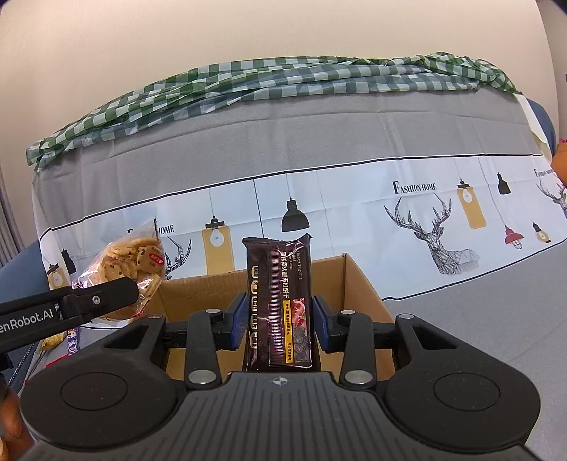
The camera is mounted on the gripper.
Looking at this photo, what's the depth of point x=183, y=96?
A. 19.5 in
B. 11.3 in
A
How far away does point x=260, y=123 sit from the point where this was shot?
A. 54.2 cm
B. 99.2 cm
A
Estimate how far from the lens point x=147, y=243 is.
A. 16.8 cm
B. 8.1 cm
A
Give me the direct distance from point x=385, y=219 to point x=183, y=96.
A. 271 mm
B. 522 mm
B
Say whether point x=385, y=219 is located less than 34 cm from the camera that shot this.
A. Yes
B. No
B
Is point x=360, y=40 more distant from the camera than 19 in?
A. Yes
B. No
A
